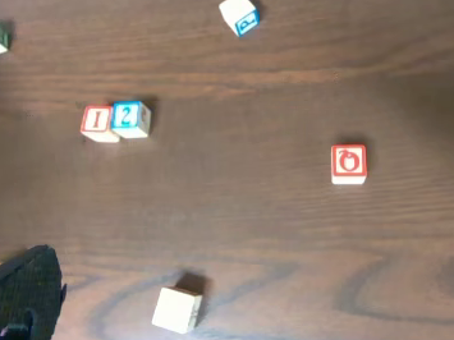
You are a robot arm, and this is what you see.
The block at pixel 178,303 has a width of 3.4 cm.
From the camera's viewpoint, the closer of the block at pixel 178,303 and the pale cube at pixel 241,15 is the block.
